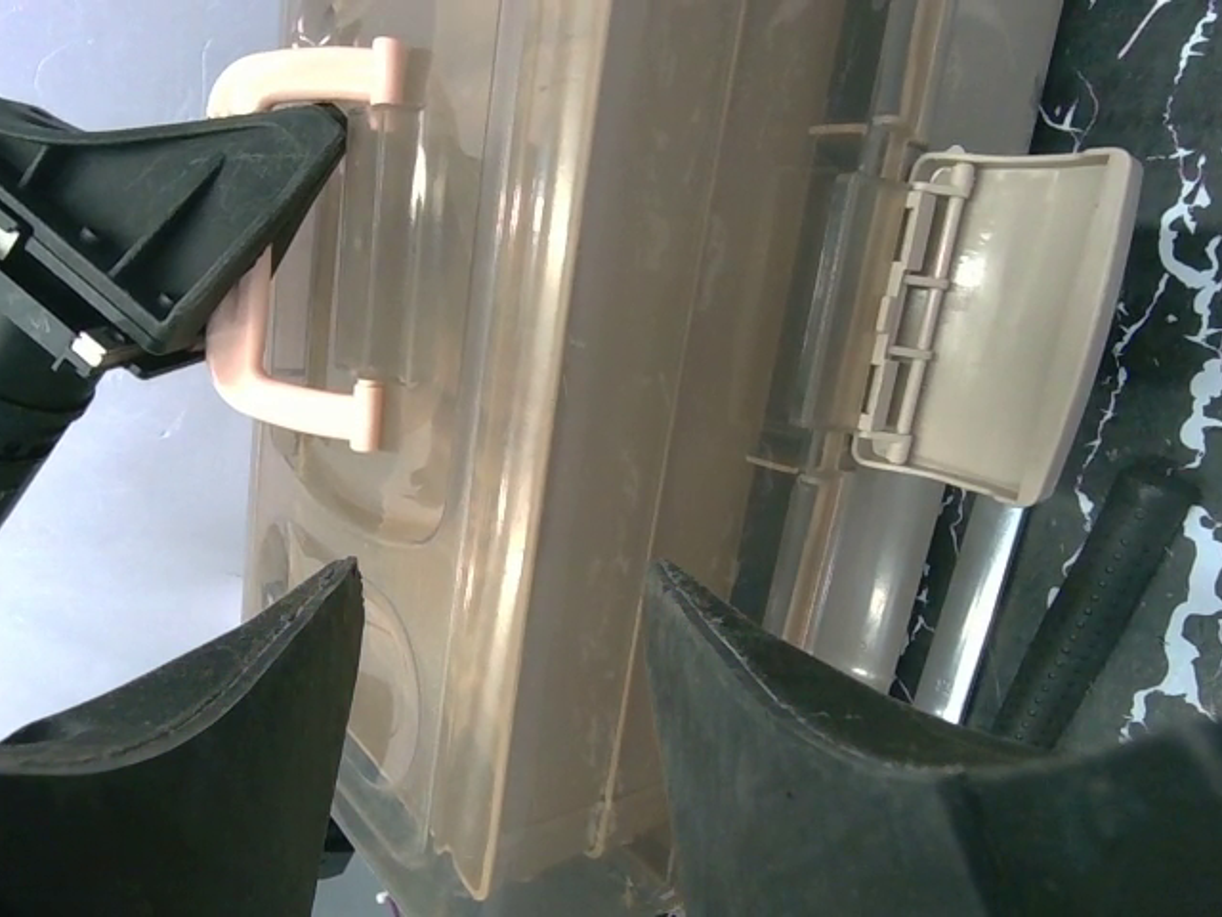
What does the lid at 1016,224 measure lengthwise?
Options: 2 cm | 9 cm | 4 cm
9 cm
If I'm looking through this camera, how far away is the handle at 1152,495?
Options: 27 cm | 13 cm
27 cm
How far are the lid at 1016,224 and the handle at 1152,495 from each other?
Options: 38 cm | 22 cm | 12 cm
12 cm
